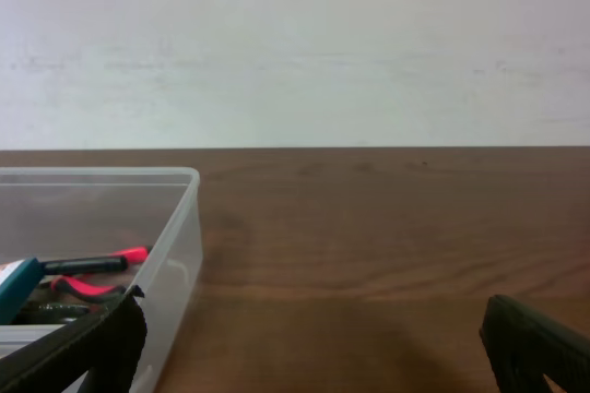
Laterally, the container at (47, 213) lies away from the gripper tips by 25.4 centimeters to the left.
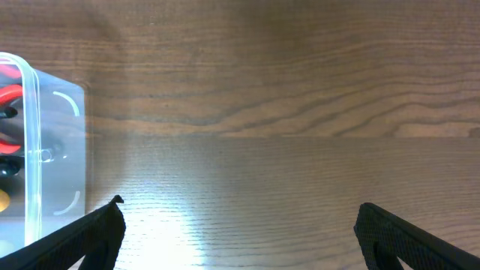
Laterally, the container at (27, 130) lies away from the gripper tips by 16.9 centimeters to the left.
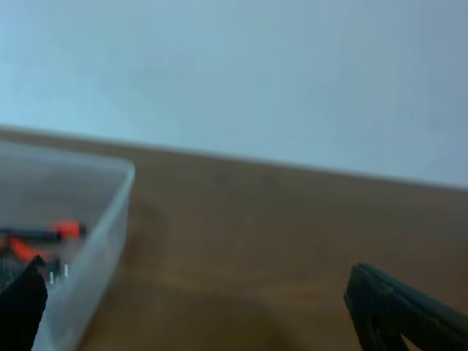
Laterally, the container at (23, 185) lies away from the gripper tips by 19.2 centimeters to the left.
